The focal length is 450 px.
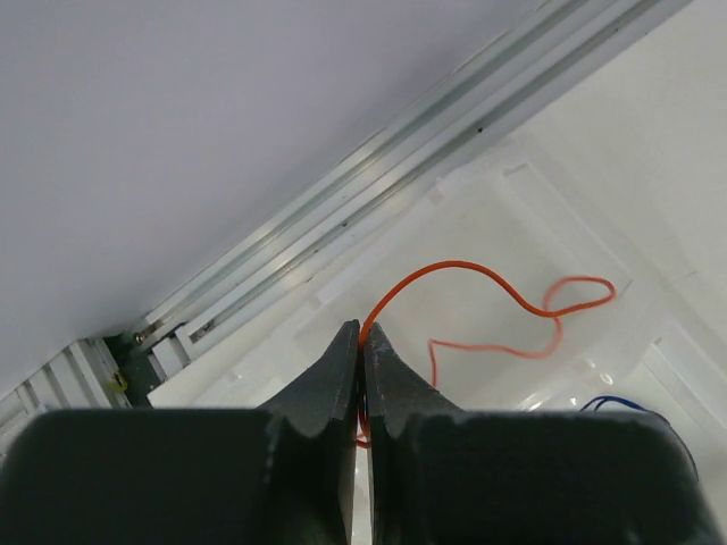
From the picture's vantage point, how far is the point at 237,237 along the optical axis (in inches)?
14.98

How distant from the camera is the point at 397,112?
0.339 meters

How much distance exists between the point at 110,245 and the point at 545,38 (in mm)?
329

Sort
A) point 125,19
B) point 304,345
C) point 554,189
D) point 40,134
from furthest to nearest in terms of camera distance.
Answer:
point 554,189
point 304,345
point 40,134
point 125,19

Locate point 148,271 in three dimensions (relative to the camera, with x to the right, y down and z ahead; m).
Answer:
(-0.173, -0.006, 0.350)

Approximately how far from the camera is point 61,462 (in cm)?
3.1

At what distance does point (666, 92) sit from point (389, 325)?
229mm

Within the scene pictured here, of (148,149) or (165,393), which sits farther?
(165,393)

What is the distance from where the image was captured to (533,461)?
0.031 metres

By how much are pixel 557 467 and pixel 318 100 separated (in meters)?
0.274

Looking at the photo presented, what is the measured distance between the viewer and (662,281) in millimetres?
271

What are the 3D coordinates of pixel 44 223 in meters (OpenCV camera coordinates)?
(-0.168, -0.030, 0.230)

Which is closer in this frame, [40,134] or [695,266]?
[40,134]

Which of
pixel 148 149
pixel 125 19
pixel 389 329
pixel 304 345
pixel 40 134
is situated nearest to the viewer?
pixel 125 19

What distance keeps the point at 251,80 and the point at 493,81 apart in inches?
7.24

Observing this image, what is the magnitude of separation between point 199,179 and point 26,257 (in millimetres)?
104

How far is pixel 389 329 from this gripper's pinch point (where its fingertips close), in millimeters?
171

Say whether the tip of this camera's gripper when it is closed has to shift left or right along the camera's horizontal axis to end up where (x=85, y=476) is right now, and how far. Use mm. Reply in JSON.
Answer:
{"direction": "left", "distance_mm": 18}

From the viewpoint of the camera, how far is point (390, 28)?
0.250 m

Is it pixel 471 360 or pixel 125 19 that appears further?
pixel 471 360

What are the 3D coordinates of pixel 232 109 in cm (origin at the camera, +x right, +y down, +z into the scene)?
(-7.1, -9.0, 23.4)

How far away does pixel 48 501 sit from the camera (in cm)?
3.0

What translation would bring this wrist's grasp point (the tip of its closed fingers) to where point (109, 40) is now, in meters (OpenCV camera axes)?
(-0.092, -0.105, 0.012)

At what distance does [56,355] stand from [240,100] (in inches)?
12.64

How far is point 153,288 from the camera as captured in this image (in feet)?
1.262

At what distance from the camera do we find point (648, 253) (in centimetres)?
27.3

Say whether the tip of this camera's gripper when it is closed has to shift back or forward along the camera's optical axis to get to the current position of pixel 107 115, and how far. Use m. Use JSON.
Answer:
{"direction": "forward", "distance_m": 0.041}
